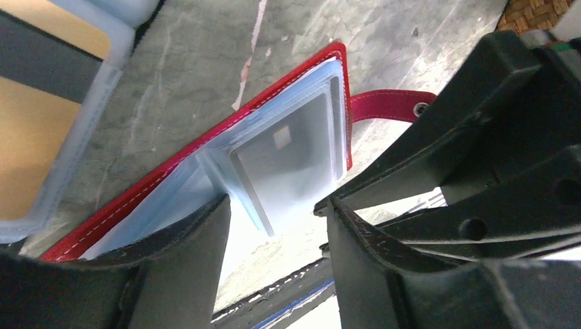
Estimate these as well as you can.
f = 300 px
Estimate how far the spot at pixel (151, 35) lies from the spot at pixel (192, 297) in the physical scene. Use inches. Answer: 3.2
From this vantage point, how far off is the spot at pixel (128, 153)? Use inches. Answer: 4.1
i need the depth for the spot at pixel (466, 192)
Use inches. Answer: 5.9
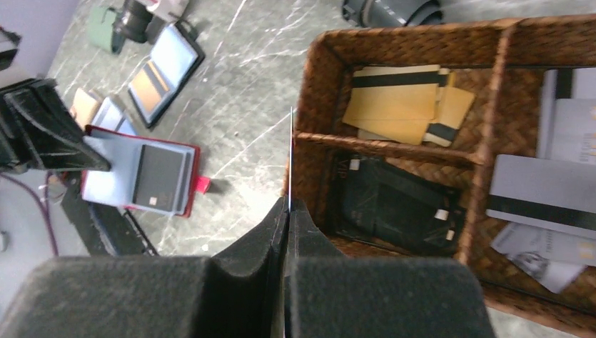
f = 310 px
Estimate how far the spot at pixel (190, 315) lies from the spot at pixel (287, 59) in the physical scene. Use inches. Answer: 15.5
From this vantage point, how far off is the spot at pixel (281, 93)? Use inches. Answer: 15.4
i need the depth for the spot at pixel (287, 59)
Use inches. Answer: 15.5
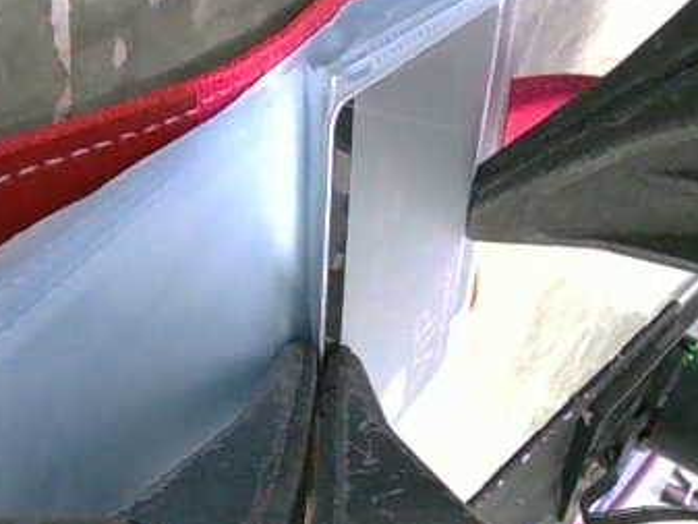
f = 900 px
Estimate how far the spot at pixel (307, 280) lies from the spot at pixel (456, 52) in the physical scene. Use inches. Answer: 1.9
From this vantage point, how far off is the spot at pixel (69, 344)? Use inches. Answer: 3.9
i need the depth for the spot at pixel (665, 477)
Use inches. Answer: 21.1
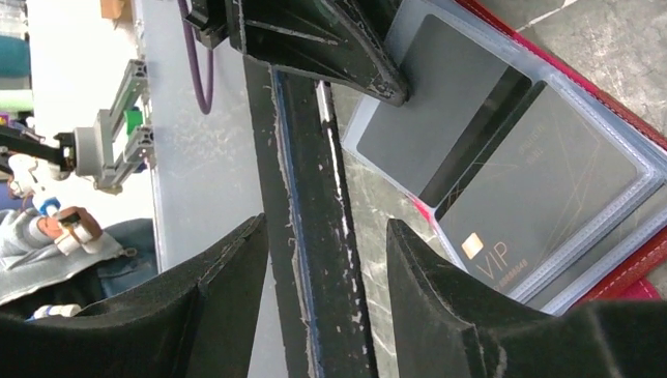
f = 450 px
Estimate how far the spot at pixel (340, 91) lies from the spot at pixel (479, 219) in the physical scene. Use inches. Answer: 5.8
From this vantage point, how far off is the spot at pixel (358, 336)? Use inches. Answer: 12.2
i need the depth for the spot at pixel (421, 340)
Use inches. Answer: 3.2
